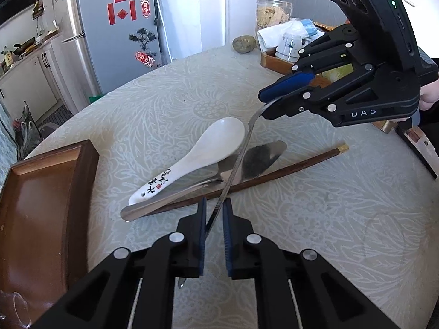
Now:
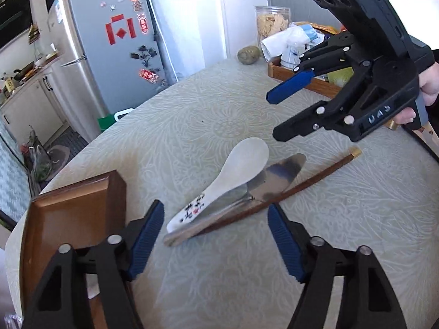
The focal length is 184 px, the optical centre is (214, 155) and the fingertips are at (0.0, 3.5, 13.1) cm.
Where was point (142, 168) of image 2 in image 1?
[117, 142]
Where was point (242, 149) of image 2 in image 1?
[218, 128]
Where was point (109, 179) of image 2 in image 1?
[80, 148]
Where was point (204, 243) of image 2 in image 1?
[163, 221]
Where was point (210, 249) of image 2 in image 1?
[169, 228]
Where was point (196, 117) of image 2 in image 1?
[178, 97]
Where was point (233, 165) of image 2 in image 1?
[205, 144]
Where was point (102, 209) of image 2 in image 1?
[71, 178]
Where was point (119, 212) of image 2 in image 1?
[86, 182]
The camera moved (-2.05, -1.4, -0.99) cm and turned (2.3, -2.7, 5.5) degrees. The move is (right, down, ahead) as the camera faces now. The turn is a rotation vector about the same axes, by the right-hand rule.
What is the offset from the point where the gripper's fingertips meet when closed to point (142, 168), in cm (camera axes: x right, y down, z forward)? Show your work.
In image 1: (117, 142)
Lens distortion: too large to triangulate
Depth ≈ 21.9 cm
Right of the camera ≈ -9.0 cm
Down from the camera ≈ 1.7 cm
Offset = (right, down, depth) − fingertips = (-9.0, 1.7, 21.9) − (0.0, 3.5, 13.1) = (-9.0, -1.8, 8.8) cm
Is that point where the fingertips would close? no
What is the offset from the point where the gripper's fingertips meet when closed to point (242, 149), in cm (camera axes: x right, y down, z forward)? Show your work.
In image 1: (218, 128)
Lens distortion: small
With the camera's turn undone = (218, 128) rotated by (-2.3, 2.7, -5.5) degrees = (224, 135)
Parallax in x = 224 − 242 = -18 px
Pixels from centre = 224 − 214 = 10 px
Depth = (focal length × move right − pixels from centre × move ahead) ÷ parallax = (184 × (-2.05) − 10 × (-0.99)) ÷ (-18) = (-377.2 − (-9.9)) ÷ (-18) = -367.3 ÷ (-18) = 20.4 cm
Right of the camera = (x − centre x) × depth ÷ focal length = (242 − 214) × 20.4 ÷ 184 = 3.1 cm
Down from the camera = (y − centre y) × depth ÷ focal length = (149 − 155) × 20.4 ÷ 184 = -0.7 cm
Offset = (right, down, depth) − fingertips = (3.1, -0.7, 20.4) − (0.0, 3.5, 13.1) = (3.1, -4.2, 7.3) cm
Is that point where the fingertips would close? no
